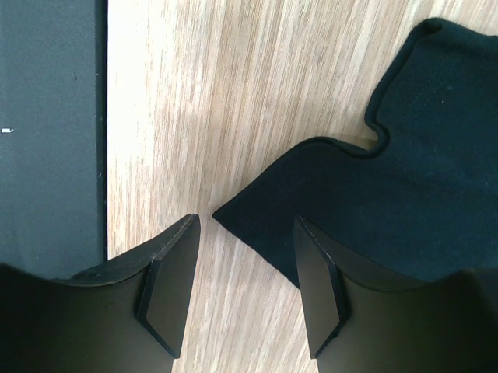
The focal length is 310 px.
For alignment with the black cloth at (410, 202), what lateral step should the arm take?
It comes to 9.1 centimetres to the right.
